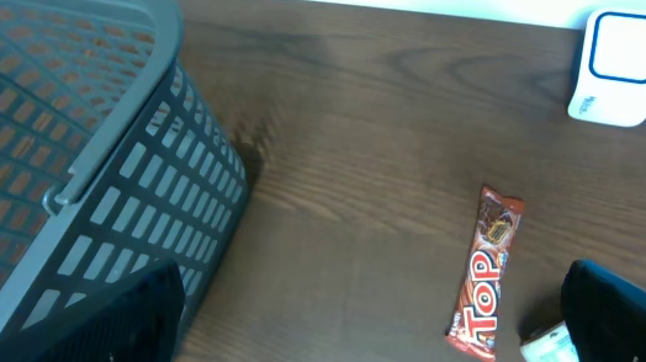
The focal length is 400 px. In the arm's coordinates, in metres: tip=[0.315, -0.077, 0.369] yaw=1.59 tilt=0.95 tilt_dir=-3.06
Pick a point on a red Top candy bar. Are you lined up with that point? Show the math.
Red Top candy bar: pixel (474, 323)
Where the gripper would land, going straight down: (400, 338)
Error right in the image ≈ 0.076 m
Error up in the image ≈ 0.013 m
Image right, in the arm's axes = (cos(yaw), sin(yaw)) = (cos(1.59), sin(1.59)) = (-0.019, 1.000)
Image up, in the arm's axes = (-sin(yaw), cos(yaw)) = (-1.000, -0.019)
Move = error right * image right + error up * image up = 0.076 * (-0.019, 1.000) + 0.013 * (-1.000, -0.019) = (-0.014, 0.076) m
Goal = tip + move = (0.315, -0.077) + (-0.014, 0.076) = (0.301, -0.001) m
Distance to move = sqrt((-0.014)^2 + 0.076^2) = 0.077 m
Lined up (within 0.02 m)? 0.077 >= 0.02, so no
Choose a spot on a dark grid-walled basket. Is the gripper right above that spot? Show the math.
Dark grid-walled basket: pixel (110, 172)
Where the gripper would land, going straight down: (400, 338)
Error right in the image ≈ -0.183 m
Error up in the image ≈ 0.090 m
Image right, in the arm's axes = (cos(yaw), sin(yaw)) = (cos(1.59), sin(1.59)) = (-0.019, 1.000)
Image up, in the arm's axes = (-sin(yaw), cos(yaw)) = (-1.000, -0.019)
Move = error right * image right + error up * image up = -0.183 * (-0.019, 1.000) + 0.090 * (-1.000, -0.019) = (-0.087, -0.185) m
Goal = tip + move = (0.315, -0.077) + (-0.087, -0.185) = (0.228, -0.262) m
Distance to move = sqrt((-0.087)^2 + (-0.185)^2) = 0.204 m
Lined up (within 0.02 m)? 0.204 >= 0.02, so no
